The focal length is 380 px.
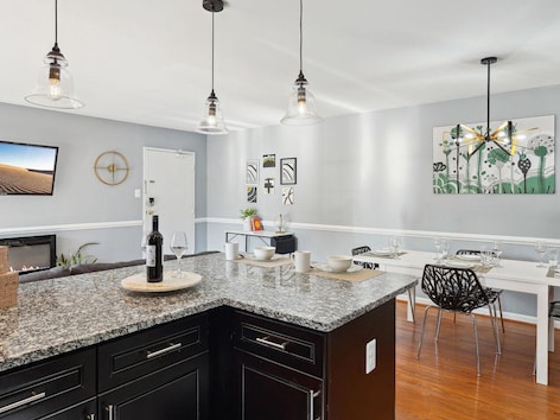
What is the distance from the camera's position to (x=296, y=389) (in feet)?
4.87

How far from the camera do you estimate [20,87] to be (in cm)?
401

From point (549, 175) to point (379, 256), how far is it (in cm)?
194

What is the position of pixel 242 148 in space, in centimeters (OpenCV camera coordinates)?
(-64, -106, 655)

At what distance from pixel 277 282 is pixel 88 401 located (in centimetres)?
92

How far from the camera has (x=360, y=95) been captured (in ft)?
13.9

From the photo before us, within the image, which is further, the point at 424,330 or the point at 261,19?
the point at 424,330

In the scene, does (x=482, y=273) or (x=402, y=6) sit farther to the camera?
(x=482, y=273)

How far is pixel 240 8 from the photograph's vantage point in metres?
2.32

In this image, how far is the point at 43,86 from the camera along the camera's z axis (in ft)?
6.36

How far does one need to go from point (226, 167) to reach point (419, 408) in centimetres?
514

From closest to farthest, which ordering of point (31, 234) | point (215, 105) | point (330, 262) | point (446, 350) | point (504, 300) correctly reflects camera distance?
1. point (330, 262)
2. point (215, 105)
3. point (446, 350)
4. point (504, 300)
5. point (31, 234)

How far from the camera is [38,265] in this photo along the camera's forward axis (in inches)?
197

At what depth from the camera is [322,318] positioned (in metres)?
1.36

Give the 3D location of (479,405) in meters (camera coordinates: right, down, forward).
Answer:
(1.30, 1.27, 2.49)

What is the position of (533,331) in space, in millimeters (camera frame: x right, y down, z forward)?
(2506, 1199, 3747)

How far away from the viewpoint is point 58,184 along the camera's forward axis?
521cm

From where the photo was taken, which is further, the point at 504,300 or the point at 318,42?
the point at 504,300

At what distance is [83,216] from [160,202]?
4.03 feet

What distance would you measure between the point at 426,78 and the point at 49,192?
4.80m

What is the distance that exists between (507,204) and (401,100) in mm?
1647

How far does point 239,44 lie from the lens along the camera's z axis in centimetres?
286

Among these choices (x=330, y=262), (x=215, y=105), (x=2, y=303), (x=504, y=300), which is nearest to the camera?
(x=2, y=303)
